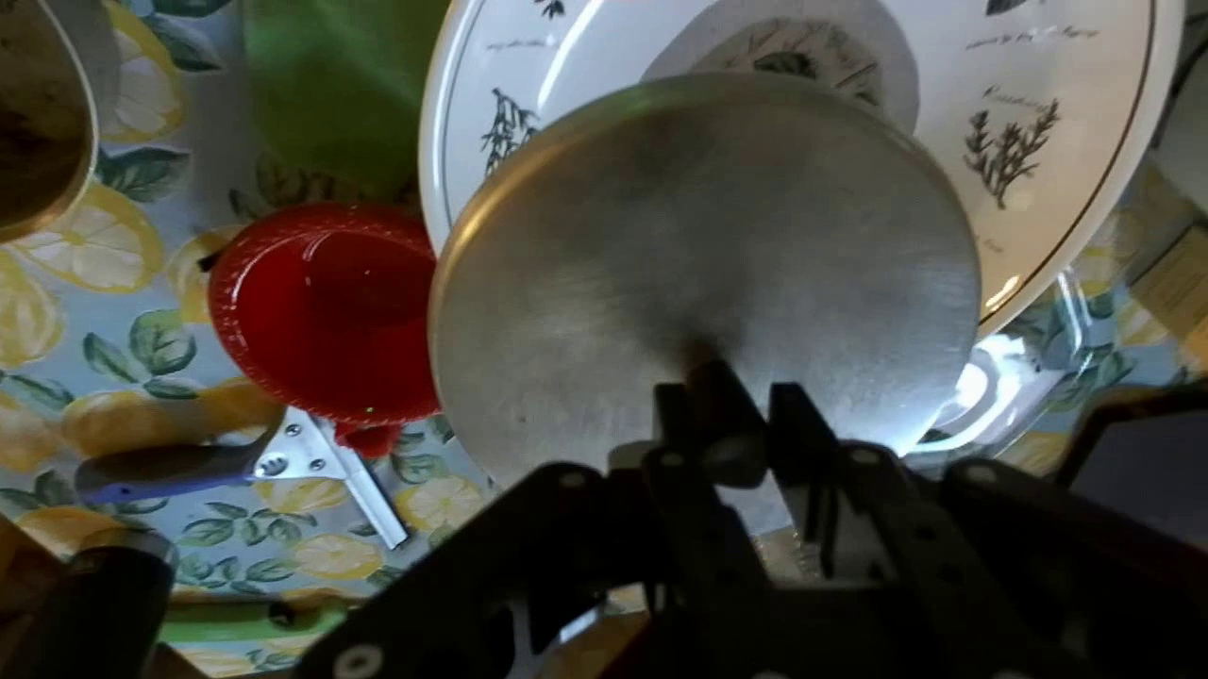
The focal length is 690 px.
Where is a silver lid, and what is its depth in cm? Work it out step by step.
Position in the image: (642, 237)
Edges: (431, 296), (973, 244)
Size in pixels = √((973 - 431)² + (296 - 244)²) = 544 px
Actual size ≈ 13.2 cm
Distance from the camera = focal length · actual size / size in pixels = 690 · 13.2 / 544 = 16.7 cm
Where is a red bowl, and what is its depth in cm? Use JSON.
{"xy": [330, 311], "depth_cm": 41.4}
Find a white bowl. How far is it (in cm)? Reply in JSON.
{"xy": [1029, 217], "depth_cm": 36.3}
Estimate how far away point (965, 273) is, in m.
0.173
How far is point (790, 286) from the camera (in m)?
0.170
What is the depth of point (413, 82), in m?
0.321
